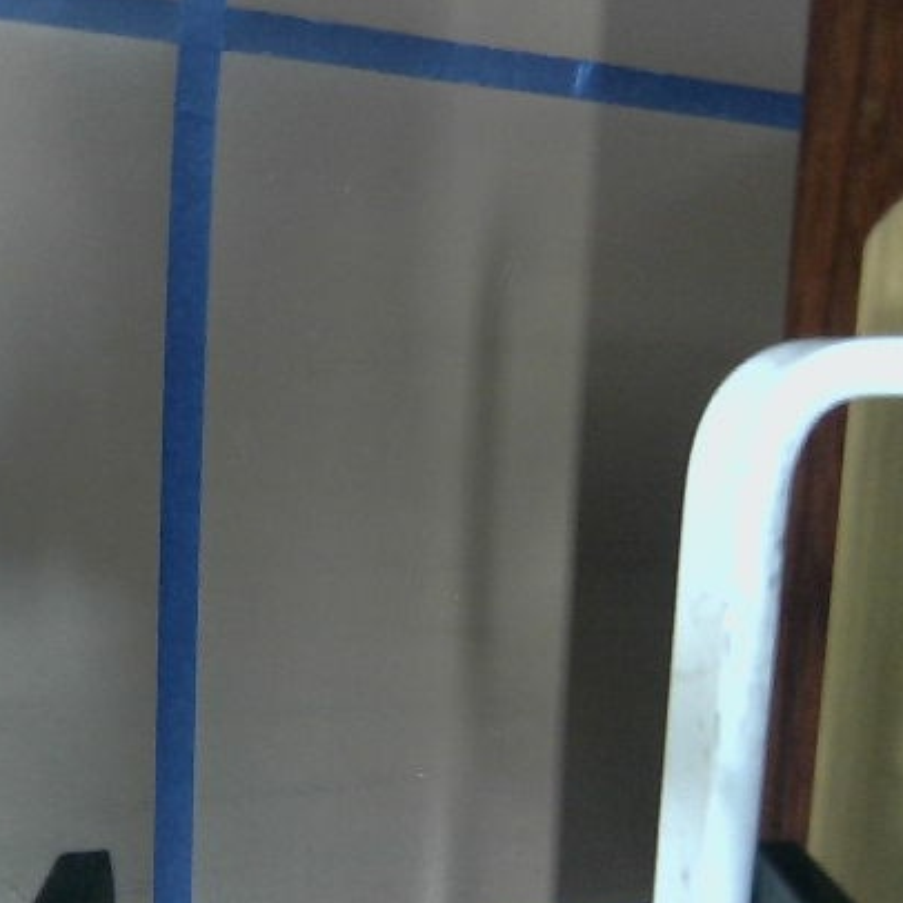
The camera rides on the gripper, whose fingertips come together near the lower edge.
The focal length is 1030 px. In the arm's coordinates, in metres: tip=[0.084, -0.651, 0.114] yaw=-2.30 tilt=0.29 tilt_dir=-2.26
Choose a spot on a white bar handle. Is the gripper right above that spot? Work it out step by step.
White bar handle: pixel (723, 695)
Going straight down, the gripper lands at: (263, 677)
Gap right in the picture ~ 0.029 m
Gap up in the picture ~ 0.034 m
Picture right, in the arm's axes = (cos(yaw), sin(yaw)) = (cos(-2.30), sin(-2.30)) = (-0.666, -0.746)
Picture up, in the arm's axes = (-sin(yaw), cos(yaw)) = (0.746, -0.666)
Move = gap right * picture right + gap up * picture up = 0.029 * (-0.666, -0.746) + 0.034 * (0.746, -0.666) = (0.006, -0.044) m
New position = tip + move = (0.084, -0.651) + (0.006, -0.044) = (0.090, -0.695) m
Length of the move = sqrt(0.006**2 + (-0.044)**2) = 0.044 m
Lined up (within 0.02 m)? 0.044 >= 0.02, so no
